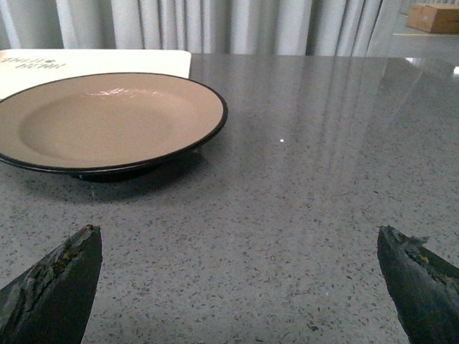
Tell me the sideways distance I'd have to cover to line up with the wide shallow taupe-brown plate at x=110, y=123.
I'd say 0.109 m left.
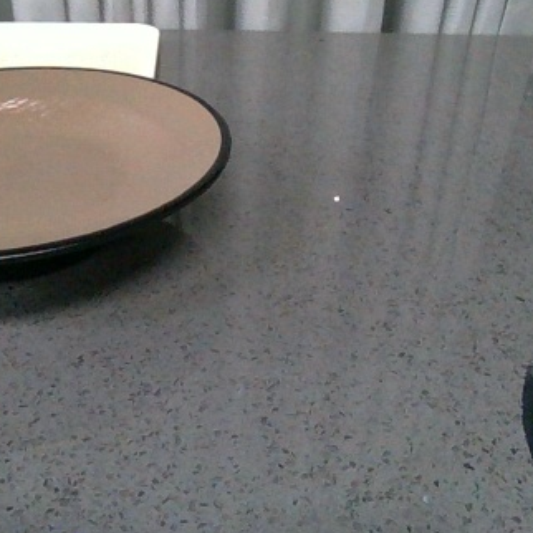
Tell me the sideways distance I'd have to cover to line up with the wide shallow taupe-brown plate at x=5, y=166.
I'd say 0.108 m left.
